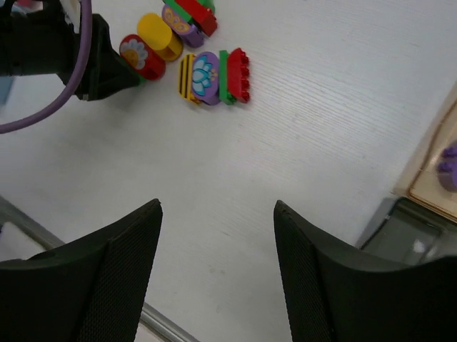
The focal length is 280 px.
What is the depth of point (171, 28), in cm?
37.6
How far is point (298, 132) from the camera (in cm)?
35.7
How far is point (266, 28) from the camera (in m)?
0.371
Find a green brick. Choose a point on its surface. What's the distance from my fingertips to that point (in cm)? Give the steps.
Where the fingertips would meet: pixel (216, 206), depth ≈ 14.9 cm
Green brick: pixel (226, 96), depth ≈ 35.5 cm
Ahead = object depth − fingertip depth = 35.5 − 14.9 = 20.6 cm
Right of the fingertips ≈ 0.3 cm
Down from the fingertips ≈ -11.6 cm
Straight-line distance = √(ahead² + right² + down²) = √(20.6² + 0.3² + (-11.6)²) = 23.6 cm
